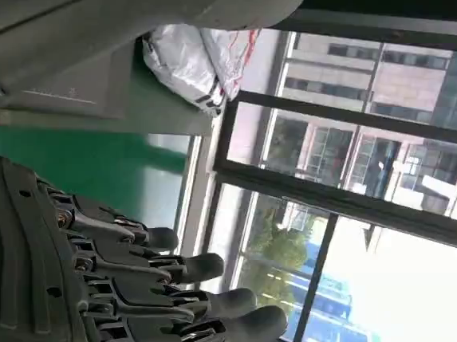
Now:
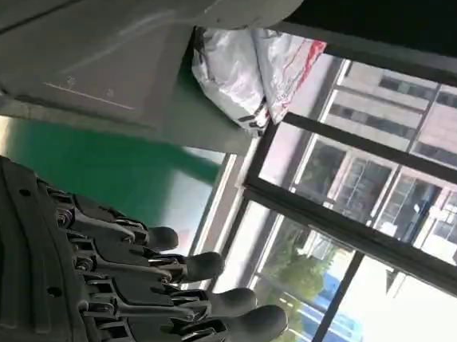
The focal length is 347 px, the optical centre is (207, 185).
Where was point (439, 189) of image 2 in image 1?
[399, 144]
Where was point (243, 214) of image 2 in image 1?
[218, 197]
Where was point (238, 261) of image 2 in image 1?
[222, 245]
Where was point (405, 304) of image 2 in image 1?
[385, 257]
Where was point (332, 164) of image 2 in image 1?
[296, 136]
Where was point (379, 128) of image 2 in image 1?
[334, 94]
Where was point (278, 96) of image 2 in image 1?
[229, 73]
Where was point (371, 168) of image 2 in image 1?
[333, 134]
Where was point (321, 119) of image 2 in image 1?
[278, 93]
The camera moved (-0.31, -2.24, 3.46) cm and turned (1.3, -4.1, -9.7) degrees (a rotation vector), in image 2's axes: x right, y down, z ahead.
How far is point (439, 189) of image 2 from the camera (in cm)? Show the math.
In image 1: (399, 144)
Lens distortion: small
Corrected for the turn = (399, 144) rotated by (-1.3, 4.1, 9.7) degrees = (436, 187)
Disparity in x = 436 - 439 = -3 px, too small to triangulate
Depth ~ 225.6 cm
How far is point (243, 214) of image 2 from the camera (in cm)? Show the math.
In image 1: (218, 197)
Lens distortion: small
Corrected for the turn = (218, 197) rotated by (-1.3, 4.1, 9.7) degrees = (240, 209)
Disparity in y = 209 - 214 = -5 px, too small to triangulate
Depth ~ 285.0 cm
